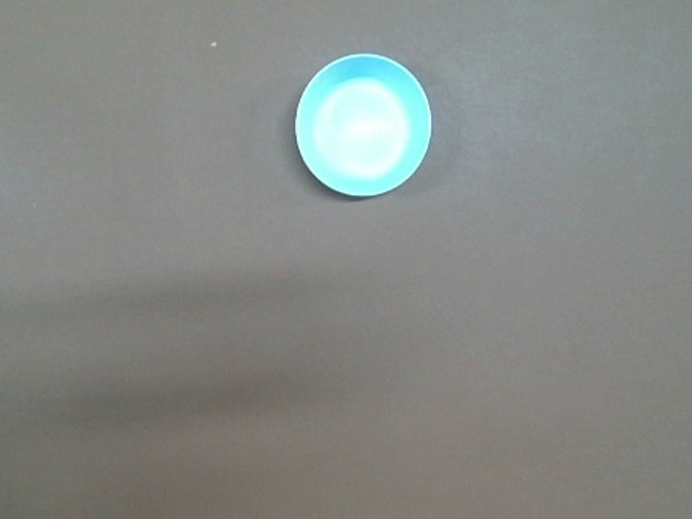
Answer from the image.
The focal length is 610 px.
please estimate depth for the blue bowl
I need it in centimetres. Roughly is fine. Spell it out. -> fifty-seven centimetres
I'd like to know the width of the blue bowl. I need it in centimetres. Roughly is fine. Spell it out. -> twelve centimetres
